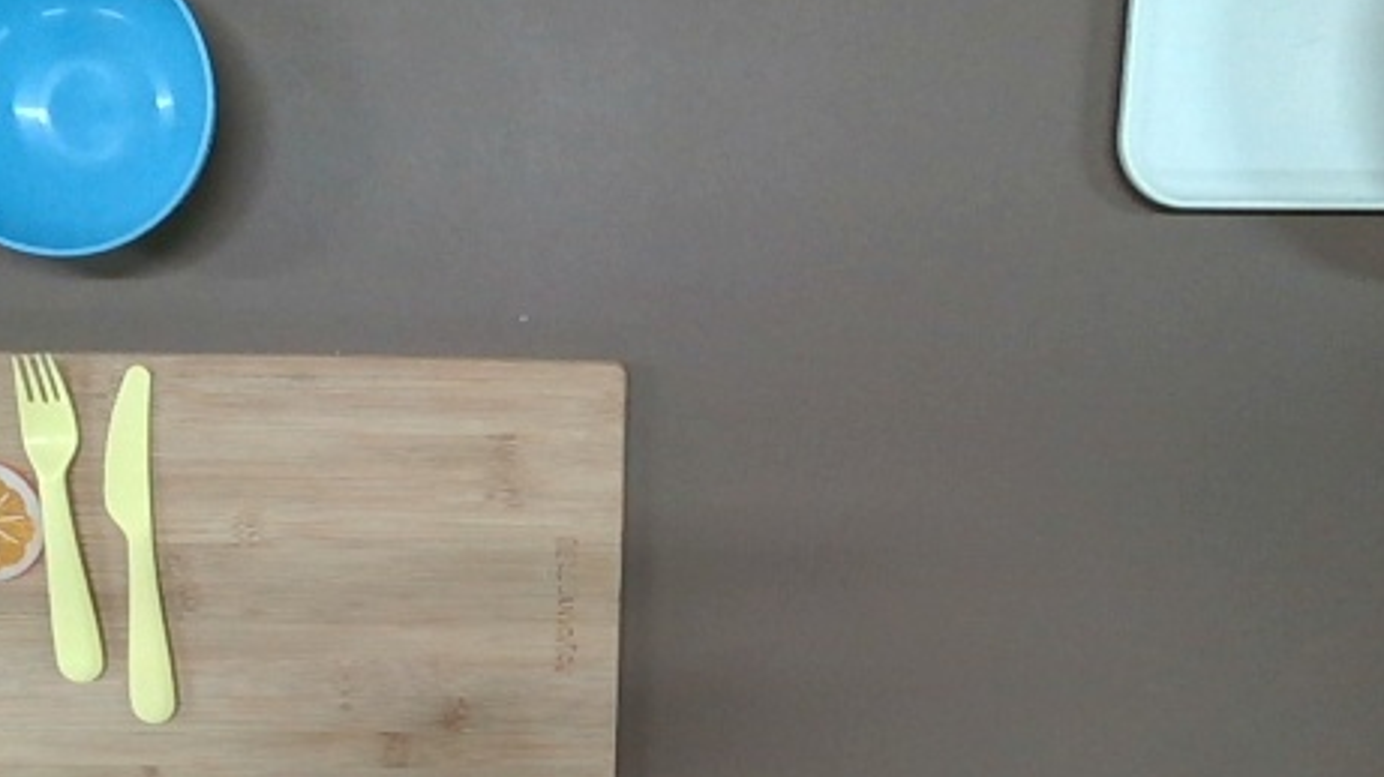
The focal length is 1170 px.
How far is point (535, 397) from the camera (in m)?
0.551
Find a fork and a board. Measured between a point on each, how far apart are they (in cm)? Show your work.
Fork: pixel (55, 520), depth ~ 55.0 cm
Board: pixel (346, 586), depth ~ 56.5 cm
Difference in the image plane ~ 14.0 cm
Depth difference = 56.5 - 55.0 = 1.5 cm
Distance = sqrt(difference in the image plane**2 + depth difference**2) = sqrt(14.0**2 + 1.5**2) = 14.1 cm
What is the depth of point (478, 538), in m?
0.562
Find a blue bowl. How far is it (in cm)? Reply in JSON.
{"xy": [49, 85], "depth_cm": 52.3}
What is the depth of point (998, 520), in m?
0.579
